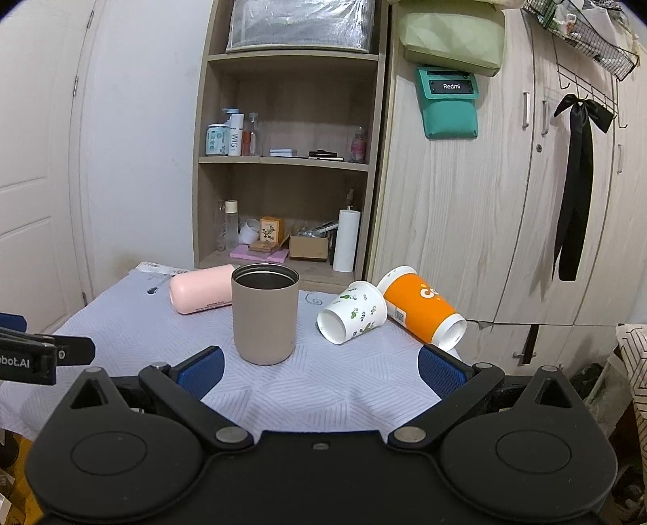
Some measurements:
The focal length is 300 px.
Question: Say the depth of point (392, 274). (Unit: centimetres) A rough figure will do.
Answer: 46 cm.

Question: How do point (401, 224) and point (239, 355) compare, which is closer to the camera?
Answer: Point (239, 355).

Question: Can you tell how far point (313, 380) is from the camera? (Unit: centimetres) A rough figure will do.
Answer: 32 cm.

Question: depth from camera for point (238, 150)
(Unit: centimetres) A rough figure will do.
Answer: 77 cm.

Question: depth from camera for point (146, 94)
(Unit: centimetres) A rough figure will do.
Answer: 95 cm.

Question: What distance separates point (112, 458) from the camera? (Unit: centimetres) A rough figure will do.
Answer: 4 cm.

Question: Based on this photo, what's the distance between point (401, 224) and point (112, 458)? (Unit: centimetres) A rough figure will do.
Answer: 71 cm.

